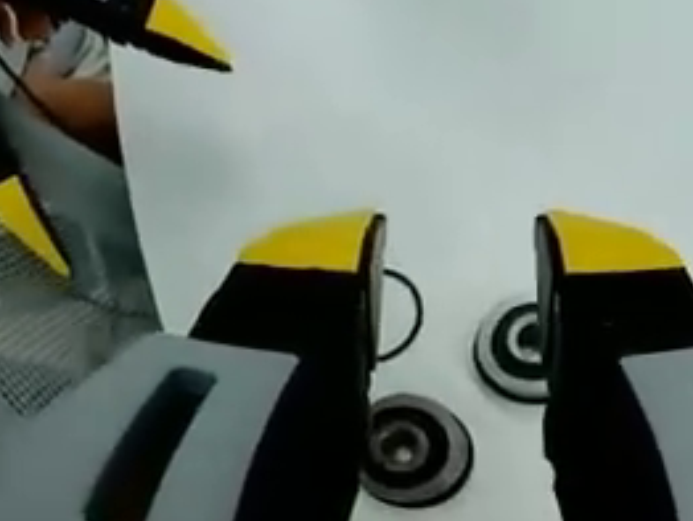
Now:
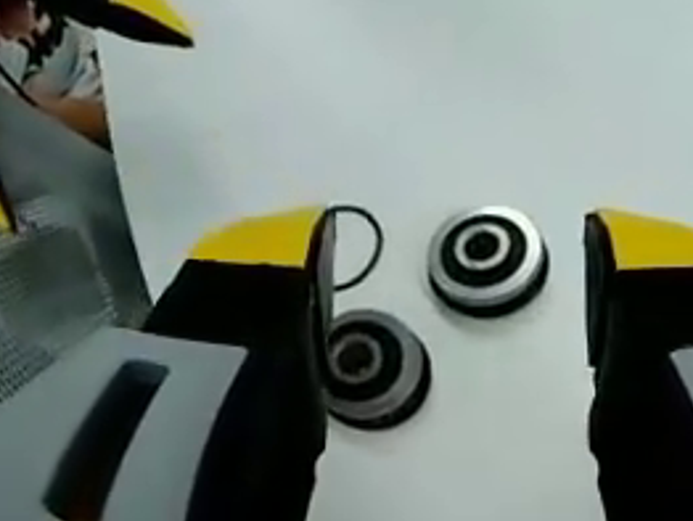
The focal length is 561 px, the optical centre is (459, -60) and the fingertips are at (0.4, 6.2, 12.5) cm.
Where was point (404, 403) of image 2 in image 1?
[448, 488]
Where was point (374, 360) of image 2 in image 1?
[419, 449]
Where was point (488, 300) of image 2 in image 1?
[537, 391]
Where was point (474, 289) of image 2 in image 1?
[525, 381]
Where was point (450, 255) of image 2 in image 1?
[502, 343]
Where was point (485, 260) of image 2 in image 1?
[535, 351]
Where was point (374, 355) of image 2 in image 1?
[419, 444]
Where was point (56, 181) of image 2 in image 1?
[75, 209]
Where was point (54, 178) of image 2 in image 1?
[74, 206]
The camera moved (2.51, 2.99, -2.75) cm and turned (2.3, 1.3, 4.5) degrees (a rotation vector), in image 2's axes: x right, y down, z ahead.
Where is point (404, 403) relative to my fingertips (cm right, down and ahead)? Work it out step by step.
In image 1: (448, 488)
Lens distortion: too large to triangulate
Depth by eye ≈ 13.3 cm
Right of the camera ≈ -1.8 cm
Down from the camera ≈ 14.7 cm
Offset = (right, down, depth) - fingertips = (-1.8, 14.7, 13.3) - (0.4, 6.2, 12.5) = (-2.2, 8.5, 0.8) cm
Between the fingers? no
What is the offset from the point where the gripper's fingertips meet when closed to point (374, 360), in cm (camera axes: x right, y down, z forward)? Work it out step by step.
In image 1: (419, 449)
Lens distortion: too large to triangulate
Depth by eye ≈ 14.3 cm
Right of the camera ≈ -2.8 cm
Down from the camera ≈ 13.6 cm
Offset = (right, down, depth) - fingertips = (-2.8, 13.6, 14.3) - (0.4, 6.2, 12.5) = (-3.2, 7.4, 1.8) cm
Between the fingers? no
